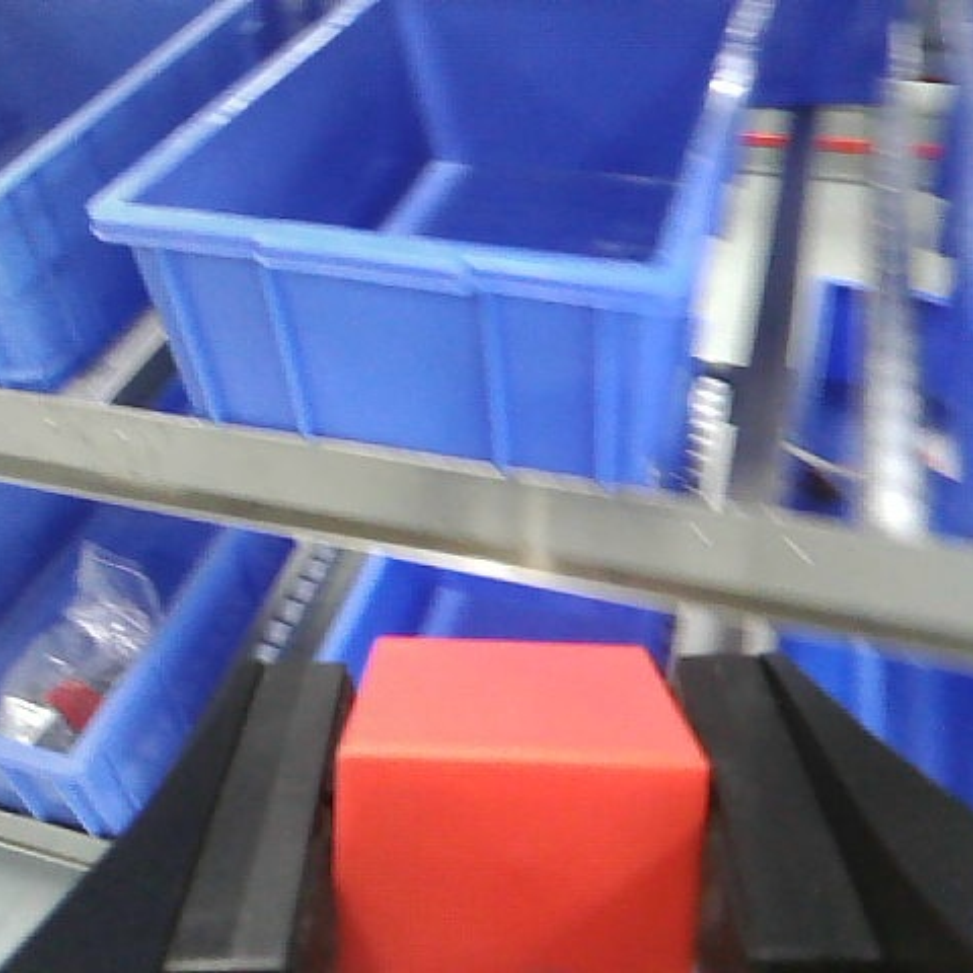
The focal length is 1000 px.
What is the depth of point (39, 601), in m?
1.317
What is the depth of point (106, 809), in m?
1.020
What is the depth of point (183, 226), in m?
0.592
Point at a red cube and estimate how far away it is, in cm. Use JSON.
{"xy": [521, 785], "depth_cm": 9.4}
